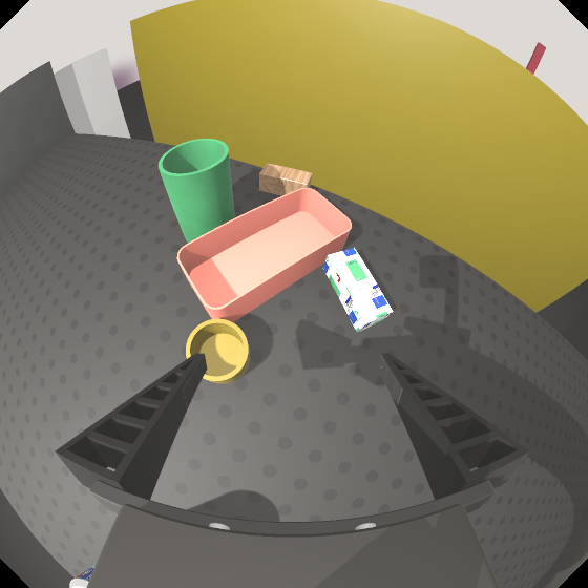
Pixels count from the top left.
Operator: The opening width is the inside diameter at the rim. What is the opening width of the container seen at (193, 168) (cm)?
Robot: 6.4
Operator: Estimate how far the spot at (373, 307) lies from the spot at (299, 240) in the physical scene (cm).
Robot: 12.3
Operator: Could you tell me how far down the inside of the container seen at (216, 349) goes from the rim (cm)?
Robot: 2.8
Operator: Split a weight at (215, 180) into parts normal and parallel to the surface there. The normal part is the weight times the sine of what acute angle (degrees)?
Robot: 1
